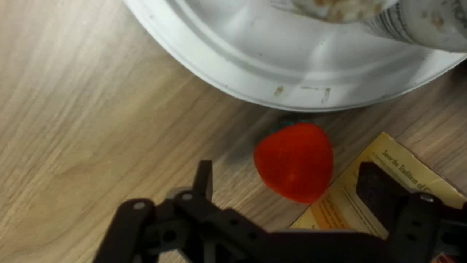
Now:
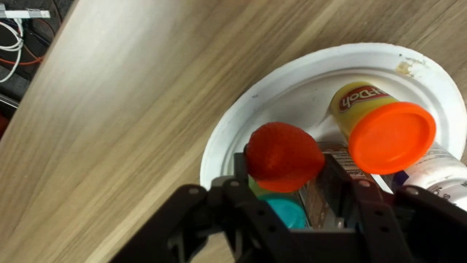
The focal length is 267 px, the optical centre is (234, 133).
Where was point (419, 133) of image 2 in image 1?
out of view
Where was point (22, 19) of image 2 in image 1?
out of view
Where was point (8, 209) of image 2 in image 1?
out of view
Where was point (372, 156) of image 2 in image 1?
out of view
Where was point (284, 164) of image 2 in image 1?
moved
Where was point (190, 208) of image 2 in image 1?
on the gripper
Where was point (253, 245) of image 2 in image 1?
on the gripper
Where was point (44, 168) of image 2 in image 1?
out of view
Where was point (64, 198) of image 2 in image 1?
out of view
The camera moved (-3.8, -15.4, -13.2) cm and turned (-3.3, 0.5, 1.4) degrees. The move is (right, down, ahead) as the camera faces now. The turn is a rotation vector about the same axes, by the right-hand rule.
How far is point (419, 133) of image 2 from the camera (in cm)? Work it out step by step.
In image 1: out of view, so can't triangulate
Estimated depth ≈ 16.3 cm
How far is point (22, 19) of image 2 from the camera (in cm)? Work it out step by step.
In image 1: out of view, so can't triangulate
Estimated depth ≈ 117.0 cm
